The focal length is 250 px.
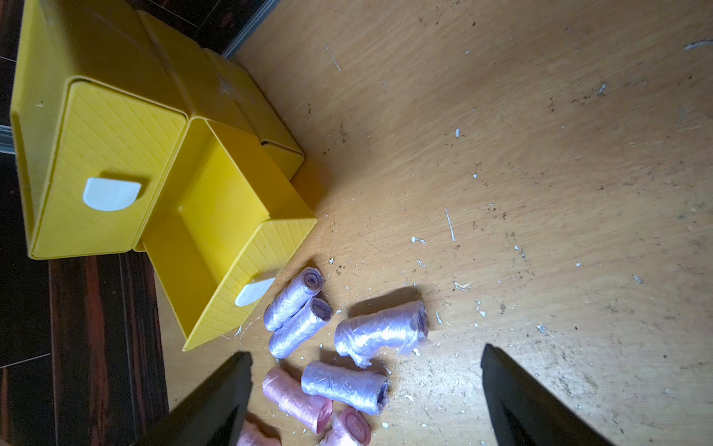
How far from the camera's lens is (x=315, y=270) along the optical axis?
338 millimetres

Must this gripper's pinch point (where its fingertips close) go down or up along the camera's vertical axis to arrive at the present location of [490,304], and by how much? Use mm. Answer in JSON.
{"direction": "down", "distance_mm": 23}

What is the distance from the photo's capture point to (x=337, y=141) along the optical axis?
0.331m

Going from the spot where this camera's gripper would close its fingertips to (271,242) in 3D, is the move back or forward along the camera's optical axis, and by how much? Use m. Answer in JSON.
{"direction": "forward", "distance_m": 0.130}

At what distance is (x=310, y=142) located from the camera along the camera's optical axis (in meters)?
0.355

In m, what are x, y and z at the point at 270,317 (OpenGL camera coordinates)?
(-0.125, -0.124, -0.343)

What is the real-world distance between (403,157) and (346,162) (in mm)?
78

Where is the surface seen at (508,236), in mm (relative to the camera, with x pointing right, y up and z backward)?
(135, -13, -229)

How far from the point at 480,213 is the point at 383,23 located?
23.7 cm

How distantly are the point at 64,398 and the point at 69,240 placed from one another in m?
0.513

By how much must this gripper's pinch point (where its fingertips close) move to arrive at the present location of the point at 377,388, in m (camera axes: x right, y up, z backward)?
(0.017, -0.116, -0.171)

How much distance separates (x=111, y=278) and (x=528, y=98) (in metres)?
0.866

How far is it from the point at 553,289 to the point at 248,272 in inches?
10.65

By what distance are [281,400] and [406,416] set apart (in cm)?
16.6

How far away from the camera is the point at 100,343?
557 millimetres

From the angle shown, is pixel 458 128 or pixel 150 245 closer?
pixel 458 128

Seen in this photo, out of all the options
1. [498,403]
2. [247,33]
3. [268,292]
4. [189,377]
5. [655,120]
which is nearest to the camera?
[498,403]

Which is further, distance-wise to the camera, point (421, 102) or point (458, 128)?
point (421, 102)

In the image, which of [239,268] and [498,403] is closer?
[498,403]

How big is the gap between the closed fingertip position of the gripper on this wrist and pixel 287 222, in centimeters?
14.8

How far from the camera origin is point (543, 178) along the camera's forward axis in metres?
0.216

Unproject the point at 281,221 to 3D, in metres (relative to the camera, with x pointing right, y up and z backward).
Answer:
(-0.067, 0.000, -0.210)

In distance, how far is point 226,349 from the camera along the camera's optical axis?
1.488 feet

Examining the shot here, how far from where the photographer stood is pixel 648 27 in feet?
0.605

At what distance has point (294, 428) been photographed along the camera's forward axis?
364 millimetres

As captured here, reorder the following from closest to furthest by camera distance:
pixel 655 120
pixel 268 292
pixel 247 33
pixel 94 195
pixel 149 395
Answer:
1. pixel 655 120
2. pixel 94 195
3. pixel 268 292
4. pixel 247 33
5. pixel 149 395

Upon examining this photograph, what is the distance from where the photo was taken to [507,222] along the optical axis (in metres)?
0.230
